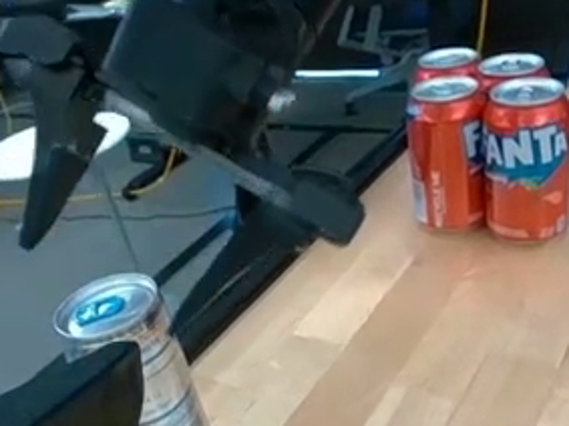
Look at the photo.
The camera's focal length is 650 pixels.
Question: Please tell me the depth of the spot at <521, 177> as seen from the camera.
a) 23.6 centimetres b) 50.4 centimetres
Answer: b) 50.4 centimetres

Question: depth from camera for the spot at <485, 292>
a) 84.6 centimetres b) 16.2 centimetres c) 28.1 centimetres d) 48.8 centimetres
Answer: d) 48.8 centimetres

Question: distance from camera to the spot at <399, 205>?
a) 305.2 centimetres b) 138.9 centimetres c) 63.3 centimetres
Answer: c) 63.3 centimetres

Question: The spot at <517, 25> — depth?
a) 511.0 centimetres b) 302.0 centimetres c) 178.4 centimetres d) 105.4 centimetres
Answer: b) 302.0 centimetres

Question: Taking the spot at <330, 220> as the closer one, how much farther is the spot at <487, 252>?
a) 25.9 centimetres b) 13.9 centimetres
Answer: a) 25.9 centimetres

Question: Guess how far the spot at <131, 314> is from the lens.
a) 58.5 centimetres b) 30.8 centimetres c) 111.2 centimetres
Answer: b) 30.8 centimetres

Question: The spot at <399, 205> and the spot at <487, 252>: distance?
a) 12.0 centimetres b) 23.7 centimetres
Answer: a) 12.0 centimetres

